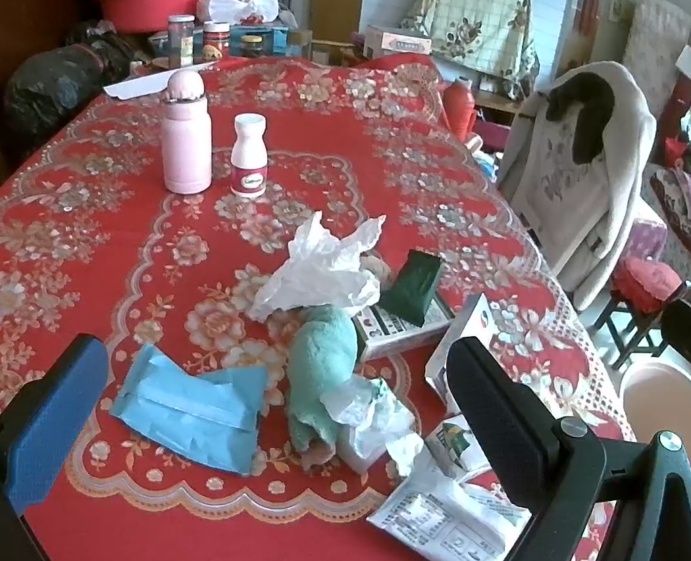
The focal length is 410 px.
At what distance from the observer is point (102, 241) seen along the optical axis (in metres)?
0.417

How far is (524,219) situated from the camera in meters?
1.213

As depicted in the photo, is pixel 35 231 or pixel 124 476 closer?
pixel 124 476

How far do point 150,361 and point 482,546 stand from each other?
289 mm

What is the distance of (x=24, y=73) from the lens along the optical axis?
0.653 meters

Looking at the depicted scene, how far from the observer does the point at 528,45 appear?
8.356 feet

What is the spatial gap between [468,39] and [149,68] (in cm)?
246.7

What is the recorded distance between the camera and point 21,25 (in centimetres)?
79.4

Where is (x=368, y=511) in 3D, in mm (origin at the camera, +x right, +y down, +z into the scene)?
(23, 171, 266)

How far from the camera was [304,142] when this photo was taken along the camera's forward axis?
699 mm

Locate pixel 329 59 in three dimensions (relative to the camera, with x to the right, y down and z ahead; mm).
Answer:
(-29, -636, 1052)

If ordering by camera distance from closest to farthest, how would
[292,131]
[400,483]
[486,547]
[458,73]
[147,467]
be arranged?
[486,547], [147,467], [400,483], [292,131], [458,73]

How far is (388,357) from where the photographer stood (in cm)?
37.8

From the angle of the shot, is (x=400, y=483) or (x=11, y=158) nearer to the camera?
(x=400, y=483)

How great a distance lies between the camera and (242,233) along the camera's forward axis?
1.561ft

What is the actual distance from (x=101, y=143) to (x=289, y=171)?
353mm

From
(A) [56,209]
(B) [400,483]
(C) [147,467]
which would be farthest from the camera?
(A) [56,209]

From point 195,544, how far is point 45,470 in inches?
8.33

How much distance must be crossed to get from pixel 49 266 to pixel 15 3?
1.165 meters

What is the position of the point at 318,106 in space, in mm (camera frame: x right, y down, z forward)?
(-53, -394, 859)

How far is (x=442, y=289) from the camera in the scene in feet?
1.520

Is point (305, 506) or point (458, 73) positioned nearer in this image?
point (305, 506)

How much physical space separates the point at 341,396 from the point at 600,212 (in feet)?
2.834
